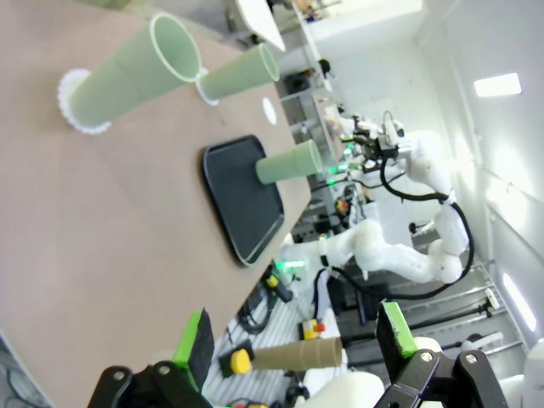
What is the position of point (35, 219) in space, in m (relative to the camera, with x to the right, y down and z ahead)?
(-0.245, 0.011, 0.256)

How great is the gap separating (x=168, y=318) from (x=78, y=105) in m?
0.309

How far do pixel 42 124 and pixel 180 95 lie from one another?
0.324 m

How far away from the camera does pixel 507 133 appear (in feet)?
8.928

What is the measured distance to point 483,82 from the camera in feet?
9.044

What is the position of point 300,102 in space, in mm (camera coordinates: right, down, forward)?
(410, -1549, 4321)

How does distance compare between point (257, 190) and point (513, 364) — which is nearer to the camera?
point (257, 190)

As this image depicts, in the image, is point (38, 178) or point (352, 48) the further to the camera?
point (352, 48)

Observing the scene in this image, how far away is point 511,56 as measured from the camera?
2.096 m

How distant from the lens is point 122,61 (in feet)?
0.894

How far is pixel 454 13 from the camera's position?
2751mm

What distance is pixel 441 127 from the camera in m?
4.530

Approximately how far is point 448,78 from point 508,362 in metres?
3.889

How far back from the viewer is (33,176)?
261 millimetres

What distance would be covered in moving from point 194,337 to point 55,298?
243 millimetres

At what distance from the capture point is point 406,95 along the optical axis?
4.580 meters

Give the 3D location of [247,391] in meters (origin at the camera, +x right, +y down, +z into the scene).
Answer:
(-0.068, 0.505, 0.760)

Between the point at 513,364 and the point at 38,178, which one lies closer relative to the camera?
the point at 38,178

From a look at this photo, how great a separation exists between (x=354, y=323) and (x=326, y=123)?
2564 mm

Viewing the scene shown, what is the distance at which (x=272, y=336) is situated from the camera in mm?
978

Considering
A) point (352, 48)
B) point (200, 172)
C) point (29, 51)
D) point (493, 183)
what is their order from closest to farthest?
point (29, 51)
point (200, 172)
point (493, 183)
point (352, 48)

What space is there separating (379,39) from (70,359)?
16.542ft

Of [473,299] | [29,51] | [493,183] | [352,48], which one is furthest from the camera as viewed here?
[352,48]
